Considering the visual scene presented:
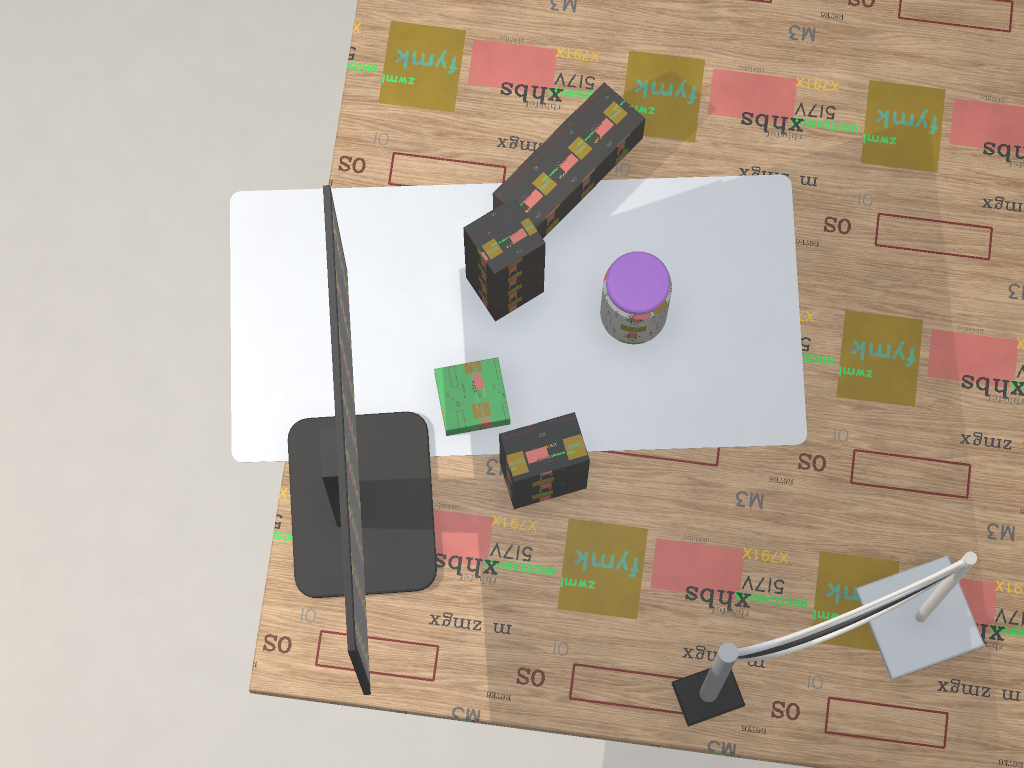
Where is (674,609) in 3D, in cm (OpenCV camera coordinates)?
(19.3, 26.8, 321.4)

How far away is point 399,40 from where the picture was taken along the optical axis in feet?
11.151

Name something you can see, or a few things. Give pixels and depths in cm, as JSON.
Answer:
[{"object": "monitor", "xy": [382, 487], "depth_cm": 324.0}]

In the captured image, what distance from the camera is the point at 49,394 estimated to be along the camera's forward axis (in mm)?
3964

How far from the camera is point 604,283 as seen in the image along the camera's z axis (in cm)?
319.4

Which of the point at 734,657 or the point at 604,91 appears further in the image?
the point at 604,91

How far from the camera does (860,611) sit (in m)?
2.930

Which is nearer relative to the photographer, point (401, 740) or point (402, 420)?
point (402, 420)

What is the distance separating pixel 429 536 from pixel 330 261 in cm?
49.7

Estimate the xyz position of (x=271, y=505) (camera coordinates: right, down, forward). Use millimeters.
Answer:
(-349, 176, 3921)

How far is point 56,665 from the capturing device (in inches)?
152.04

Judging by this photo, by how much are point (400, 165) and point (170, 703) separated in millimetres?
944

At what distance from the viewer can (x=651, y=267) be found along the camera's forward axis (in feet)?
10.431

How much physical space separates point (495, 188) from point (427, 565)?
1.586 feet

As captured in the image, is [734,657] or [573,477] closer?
[734,657]

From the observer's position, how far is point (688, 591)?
3.220 metres

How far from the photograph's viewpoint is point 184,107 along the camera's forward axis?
4078 mm

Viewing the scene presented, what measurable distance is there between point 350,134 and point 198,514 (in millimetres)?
786
